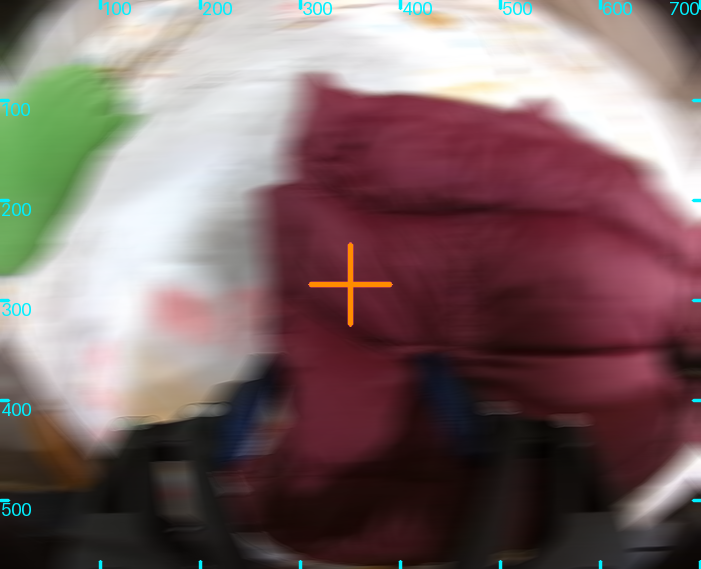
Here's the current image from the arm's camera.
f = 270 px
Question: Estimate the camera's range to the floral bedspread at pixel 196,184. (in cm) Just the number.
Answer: 18.6

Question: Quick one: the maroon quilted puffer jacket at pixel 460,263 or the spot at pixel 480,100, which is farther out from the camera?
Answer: spot at pixel 480,100

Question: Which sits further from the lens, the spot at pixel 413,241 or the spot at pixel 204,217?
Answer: spot at pixel 204,217

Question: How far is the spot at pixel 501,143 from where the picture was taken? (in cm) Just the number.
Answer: 13.0

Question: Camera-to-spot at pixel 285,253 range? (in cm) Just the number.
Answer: 13.6

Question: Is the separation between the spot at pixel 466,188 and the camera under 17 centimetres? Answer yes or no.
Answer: yes

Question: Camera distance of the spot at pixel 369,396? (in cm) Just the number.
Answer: 10.8

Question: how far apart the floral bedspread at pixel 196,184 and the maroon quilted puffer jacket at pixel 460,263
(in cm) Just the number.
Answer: 20.3

